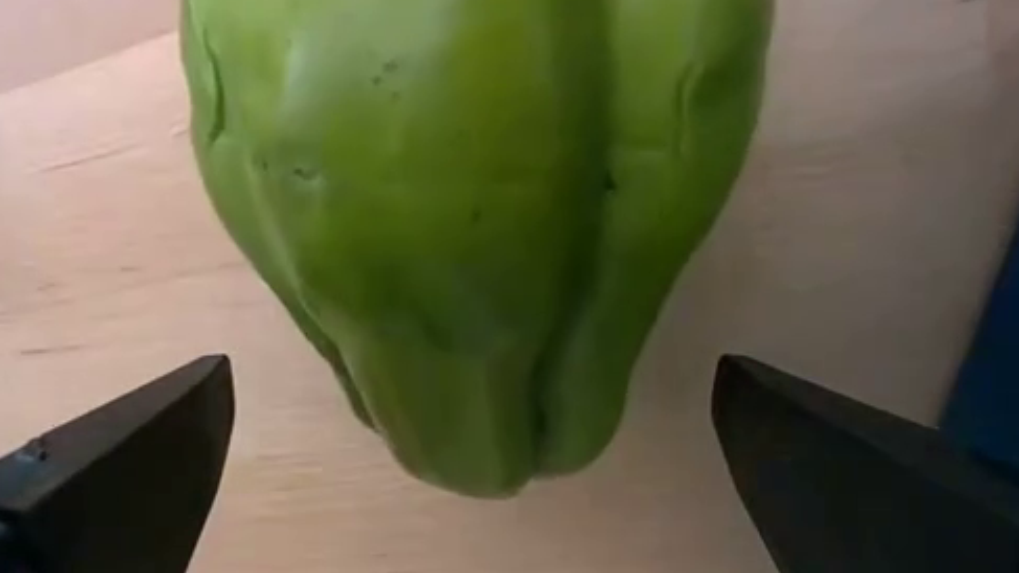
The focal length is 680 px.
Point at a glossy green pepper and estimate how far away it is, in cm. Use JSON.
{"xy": [476, 55], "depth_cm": 6.3}
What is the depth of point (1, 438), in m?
0.20
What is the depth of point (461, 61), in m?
0.06
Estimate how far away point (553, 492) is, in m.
0.16
